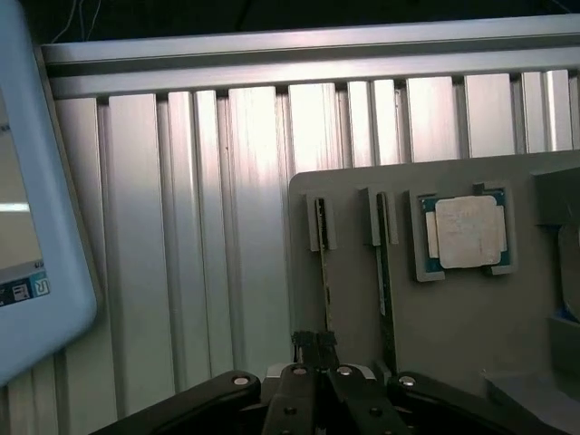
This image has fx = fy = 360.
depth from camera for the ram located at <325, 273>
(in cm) Roughly 21.5 cm.
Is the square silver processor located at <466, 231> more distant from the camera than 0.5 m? No.
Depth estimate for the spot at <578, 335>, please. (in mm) Roughly 208 mm.
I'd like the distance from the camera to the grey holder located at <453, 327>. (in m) Roughly 0.229 m.
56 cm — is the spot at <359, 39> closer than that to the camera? Yes.
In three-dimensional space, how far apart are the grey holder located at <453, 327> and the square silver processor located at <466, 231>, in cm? Roughly 6.4 cm.
